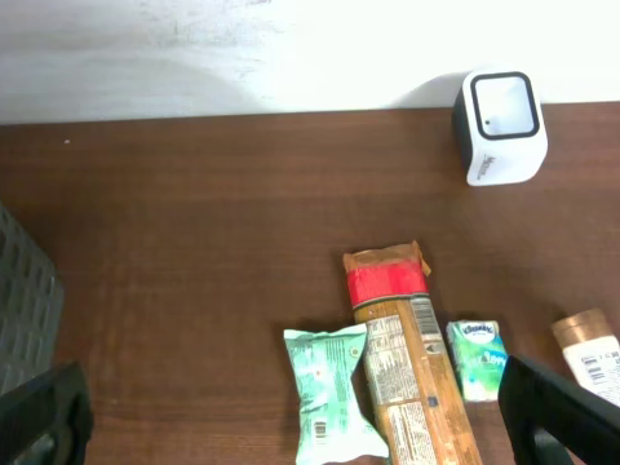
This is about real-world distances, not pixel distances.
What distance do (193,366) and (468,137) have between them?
419mm

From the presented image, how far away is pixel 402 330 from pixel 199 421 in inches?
8.88

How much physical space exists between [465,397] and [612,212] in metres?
0.319

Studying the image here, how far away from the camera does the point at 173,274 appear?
501 mm

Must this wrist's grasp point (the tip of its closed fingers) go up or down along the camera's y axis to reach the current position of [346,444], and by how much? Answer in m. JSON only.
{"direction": "down", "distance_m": 0.160}

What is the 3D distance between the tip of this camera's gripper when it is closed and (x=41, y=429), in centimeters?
5.1

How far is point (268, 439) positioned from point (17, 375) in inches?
9.74

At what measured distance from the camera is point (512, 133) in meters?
0.507

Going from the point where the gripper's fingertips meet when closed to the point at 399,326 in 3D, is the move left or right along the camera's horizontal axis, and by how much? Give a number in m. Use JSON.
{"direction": "right", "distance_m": 0.094}

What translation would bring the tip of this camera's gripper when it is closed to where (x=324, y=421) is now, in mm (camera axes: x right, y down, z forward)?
(17, 142, 294)

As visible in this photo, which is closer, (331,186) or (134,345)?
(134,345)

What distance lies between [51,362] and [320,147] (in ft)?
1.389

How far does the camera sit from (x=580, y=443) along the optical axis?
0.069 meters

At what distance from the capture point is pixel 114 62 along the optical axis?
1.794ft

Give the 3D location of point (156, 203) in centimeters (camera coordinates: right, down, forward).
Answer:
(-20.4, -3.9, 55.3)

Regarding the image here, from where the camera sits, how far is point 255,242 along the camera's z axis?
520 millimetres

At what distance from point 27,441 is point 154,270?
45.0 centimetres

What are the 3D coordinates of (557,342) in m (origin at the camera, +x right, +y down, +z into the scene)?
(0.264, 0.118, 0.452)

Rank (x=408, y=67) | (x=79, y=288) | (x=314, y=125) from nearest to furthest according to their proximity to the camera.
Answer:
(x=79, y=288)
(x=408, y=67)
(x=314, y=125)

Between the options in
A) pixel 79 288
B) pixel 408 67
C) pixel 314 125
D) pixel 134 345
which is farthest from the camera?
pixel 314 125

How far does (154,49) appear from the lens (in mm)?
532

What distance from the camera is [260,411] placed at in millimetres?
425

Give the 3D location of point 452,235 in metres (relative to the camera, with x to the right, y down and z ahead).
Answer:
(0.174, 0.004, 0.518)

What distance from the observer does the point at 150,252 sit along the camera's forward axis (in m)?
0.517

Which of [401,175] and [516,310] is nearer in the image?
[516,310]

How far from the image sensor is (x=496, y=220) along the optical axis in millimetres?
527

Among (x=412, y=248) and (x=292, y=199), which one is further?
(x=292, y=199)
